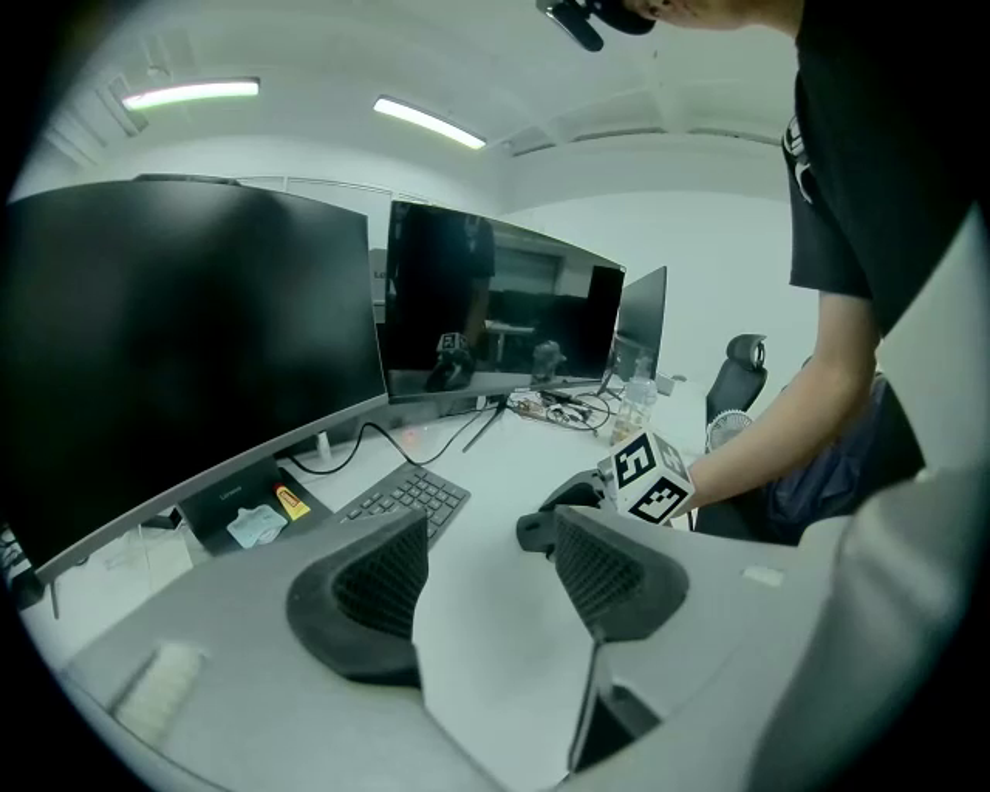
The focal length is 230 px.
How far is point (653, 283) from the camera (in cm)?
55.9
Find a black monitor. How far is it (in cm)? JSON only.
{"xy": [492, 307], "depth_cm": 45.6}
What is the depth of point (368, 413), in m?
0.468
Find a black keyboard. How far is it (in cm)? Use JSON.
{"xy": [407, 488], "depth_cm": 33.9}
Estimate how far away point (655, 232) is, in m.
1.947
